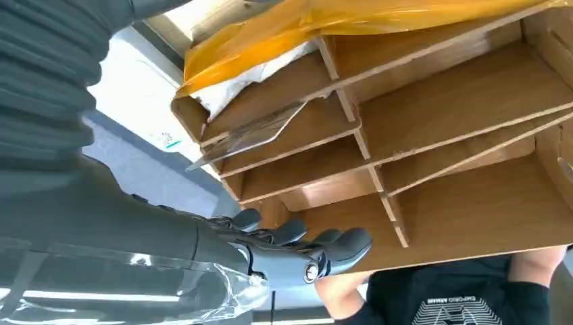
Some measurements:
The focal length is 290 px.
Operator: Which of these is closer to the viewer: the surface at (437, 26) or the box located at (459, 101)?
Robot: the surface at (437, 26)
Operator: How far is the surface at (193, 185) from me, looking through this camera?
Robot: approx. 183.4 cm
Operator: What is the distance between the camera and the surface at (429, 208)?
Robot: approx. 21.9 cm
Operator: farther from camera: the surface at (164, 112) than the surface at (178, 192)?
Robot: no
Operator: Calculate the distance from the box located at (459, 101) to the surface at (437, 26).
Robot: approx. 5.1 cm
